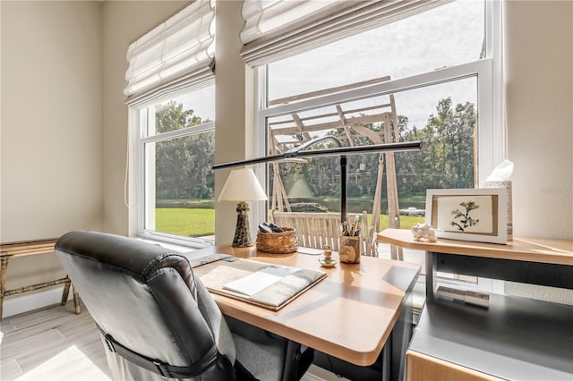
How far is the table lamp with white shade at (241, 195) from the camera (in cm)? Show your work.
Opposite edges: (255, 174), (232, 246)
Physical size ≈ 37.7 cm
Apparent size = √((255 - 232)² + (246 - 174)²) = 76 px
Focal length ≈ 270 px
Distance = focal length · physical size / apparent size = 270 · 37.7 / 76 = 133.9 cm
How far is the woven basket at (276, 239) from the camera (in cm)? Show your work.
Opposite edges: (255, 241), (297, 241)
Physical size ≈ 19.2 cm
Apparent size = 297 - 255 = 42 px
Distance = focal length · physical size / apparent size = 270 · 19.2 / 42 = 123.4 cm
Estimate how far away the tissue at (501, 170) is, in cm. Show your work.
Opposite edges: (509, 160), (491, 181)
Physical size ≈ 9.1 cm
Apparent size = √((509 - 491)² + (181 - 160)²) = 28 px
Distance = focal length · physical size / apparent size = 270 · 9.1 / 28 = 87.8 cm
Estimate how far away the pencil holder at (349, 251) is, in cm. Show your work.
Opposite edges: (349, 236), (349, 264)
Physical size ≈ 11.2 cm
Apparent size = 264 - 236 = 28 px
Distance = focal length · physical size / apparent size = 270 · 11.2 / 28 = 108.0 cm
